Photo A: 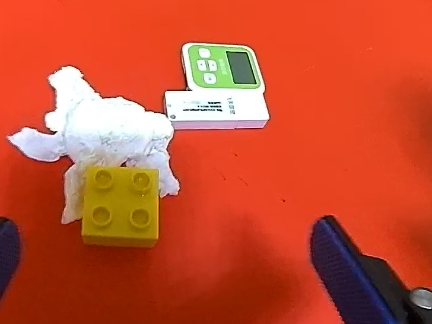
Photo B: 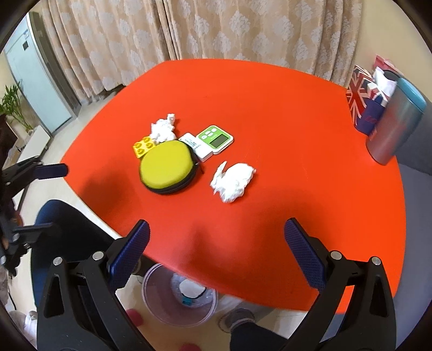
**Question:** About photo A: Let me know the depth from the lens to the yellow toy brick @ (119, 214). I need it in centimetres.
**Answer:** The picture puts the yellow toy brick @ (119, 214) at a depth of 14.6 cm.

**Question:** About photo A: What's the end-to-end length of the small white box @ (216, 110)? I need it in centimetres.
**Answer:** Tip to tip, the small white box @ (216, 110) measures about 5.7 cm.

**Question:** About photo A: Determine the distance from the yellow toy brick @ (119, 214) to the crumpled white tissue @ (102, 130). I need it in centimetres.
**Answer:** The vector from the yellow toy brick @ (119, 214) to the crumpled white tissue @ (102, 130) has a length of 4.2 cm.

